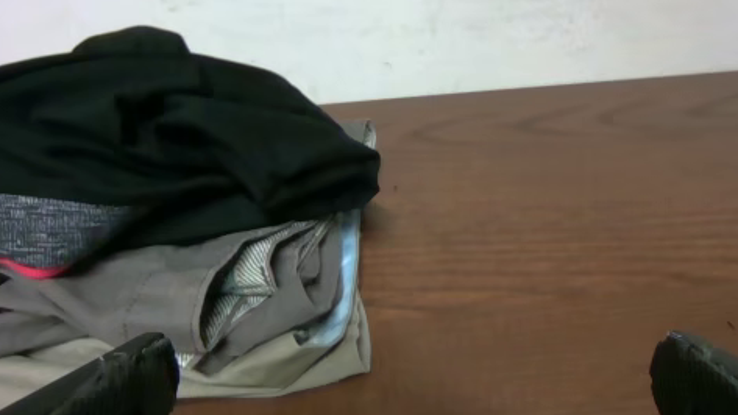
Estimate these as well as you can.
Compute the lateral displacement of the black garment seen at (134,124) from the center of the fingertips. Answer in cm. left 14.5
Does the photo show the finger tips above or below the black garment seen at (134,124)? below
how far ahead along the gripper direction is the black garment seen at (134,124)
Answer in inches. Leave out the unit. 6.9
